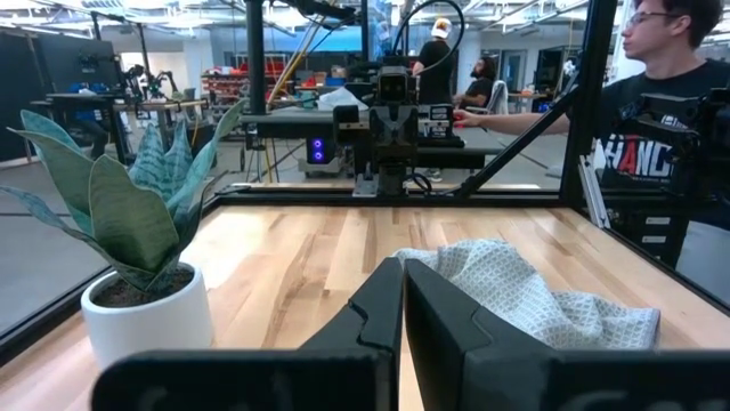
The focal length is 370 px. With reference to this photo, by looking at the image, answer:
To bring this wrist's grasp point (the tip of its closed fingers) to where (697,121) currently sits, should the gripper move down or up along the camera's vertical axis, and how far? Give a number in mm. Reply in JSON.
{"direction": "up", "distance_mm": 194}

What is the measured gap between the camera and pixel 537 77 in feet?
14.228

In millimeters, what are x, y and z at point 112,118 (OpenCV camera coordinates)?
(-2628, -928, 3764)

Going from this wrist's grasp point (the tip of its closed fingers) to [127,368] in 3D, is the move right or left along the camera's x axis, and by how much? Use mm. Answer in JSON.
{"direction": "left", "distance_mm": 33}

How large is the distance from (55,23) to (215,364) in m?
5.700

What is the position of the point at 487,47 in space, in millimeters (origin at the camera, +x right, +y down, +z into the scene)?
(1428, -1922, 4391)

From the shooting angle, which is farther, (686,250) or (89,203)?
(686,250)

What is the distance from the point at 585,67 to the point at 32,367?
91.0 centimetres

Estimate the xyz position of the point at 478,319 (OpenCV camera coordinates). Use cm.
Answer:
(2.0, 2.0, 6.8)

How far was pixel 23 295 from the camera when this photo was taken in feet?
5.517

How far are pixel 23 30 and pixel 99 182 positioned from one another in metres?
5.162

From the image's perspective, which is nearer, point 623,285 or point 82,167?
point 82,167

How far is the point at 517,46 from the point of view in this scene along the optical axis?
4.369m

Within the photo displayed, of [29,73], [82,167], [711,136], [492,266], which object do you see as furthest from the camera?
[29,73]

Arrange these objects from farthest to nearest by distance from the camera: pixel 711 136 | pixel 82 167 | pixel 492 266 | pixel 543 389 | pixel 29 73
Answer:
pixel 29 73 → pixel 711 136 → pixel 492 266 → pixel 82 167 → pixel 543 389

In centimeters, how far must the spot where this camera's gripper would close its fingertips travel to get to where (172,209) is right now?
28.0

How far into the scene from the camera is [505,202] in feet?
2.643

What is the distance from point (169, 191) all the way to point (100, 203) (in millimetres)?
66

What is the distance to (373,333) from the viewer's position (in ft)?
0.205

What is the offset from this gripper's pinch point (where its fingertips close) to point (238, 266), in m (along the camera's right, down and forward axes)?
(-0.209, 0.070, 0.460)

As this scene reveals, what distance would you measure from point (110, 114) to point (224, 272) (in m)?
4.149

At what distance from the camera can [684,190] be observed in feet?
2.561

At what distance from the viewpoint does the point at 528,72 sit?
4.428 m

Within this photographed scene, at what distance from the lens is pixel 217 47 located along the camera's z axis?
4486mm

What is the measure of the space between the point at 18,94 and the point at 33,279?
3234 millimetres

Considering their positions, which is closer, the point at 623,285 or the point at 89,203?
the point at 89,203

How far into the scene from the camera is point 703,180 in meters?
0.763
